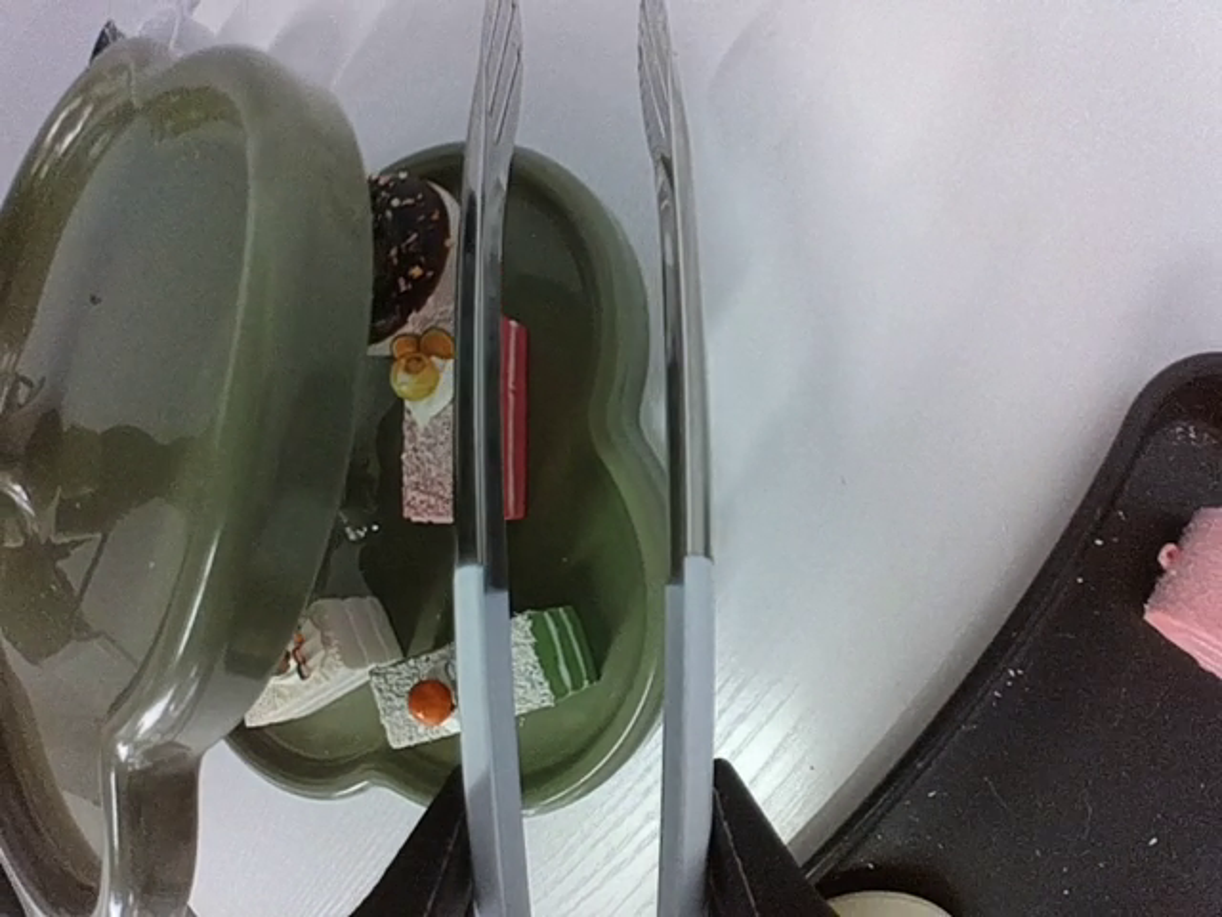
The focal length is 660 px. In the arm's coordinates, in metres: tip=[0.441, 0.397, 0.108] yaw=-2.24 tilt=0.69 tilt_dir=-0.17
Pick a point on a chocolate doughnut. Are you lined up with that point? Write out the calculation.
Chocolate doughnut: at (407, 226)
Going straight down, the gripper lands at: (593, 794)
Gap right in the image ≈ -0.089 m
Gap up in the image ≈ 0.144 m
Image right, in the arm's axes = (cos(yaw), sin(yaw)) = (cos(-2.24), sin(-2.24)) = (-0.620, -0.784)
Image up, in the arm's axes = (-sin(yaw), cos(yaw)) = (0.784, -0.620)
Move = gap right · image right + gap up · image up = -0.089 · (-0.620, -0.784) + 0.144 · (0.784, -0.620) = (0.168, -0.020) m
Target = tip + move = (0.441, 0.397) + (0.168, -0.020) = (0.609, 0.377) m
Length of the move = √(0.168² + (-0.020)²) = 0.169 m
Lined up (within 0.02 m)? 0.169 ≥ 0.02, so no
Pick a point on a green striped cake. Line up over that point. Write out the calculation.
Green striped cake: at (558, 650)
Going straight down, the gripper lands at: (593, 794)
Gap right in the image ≈ -0.044 m
Gap up in the image ≈ 0.009 m
Image right, in the arm's axes = (cos(yaw), sin(yaw)) = (cos(-2.24), sin(-2.24)) = (-0.620, -0.784)
Image up, in the arm's axes = (-sin(yaw), cos(yaw)) = (0.784, -0.620)
Move = gap right · image right + gap up · image up = -0.044 · (-0.620, -0.784) + 0.009 · (0.784, -0.620) = (0.034, 0.029) m
Target = tip + move = (0.441, 0.397) + (0.034, 0.029) = (0.475, 0.426) m
Length of the move = √(0.034² + 0.029²) = 0.045 m
Lined up already (within 0.02 m)? 0.045 ≥ 0.02, so no
